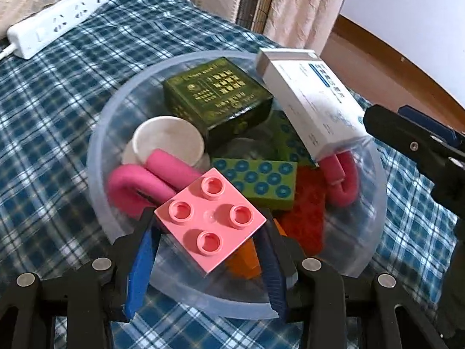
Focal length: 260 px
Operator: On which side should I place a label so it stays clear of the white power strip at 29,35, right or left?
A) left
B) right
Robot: B
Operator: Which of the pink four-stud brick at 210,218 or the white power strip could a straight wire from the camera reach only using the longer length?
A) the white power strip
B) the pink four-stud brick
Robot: A
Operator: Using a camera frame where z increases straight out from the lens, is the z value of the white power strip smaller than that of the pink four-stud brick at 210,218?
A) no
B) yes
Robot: A
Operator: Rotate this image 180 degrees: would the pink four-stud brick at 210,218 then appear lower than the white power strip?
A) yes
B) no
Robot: B
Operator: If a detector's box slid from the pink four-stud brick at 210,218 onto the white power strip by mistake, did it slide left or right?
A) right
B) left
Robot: B
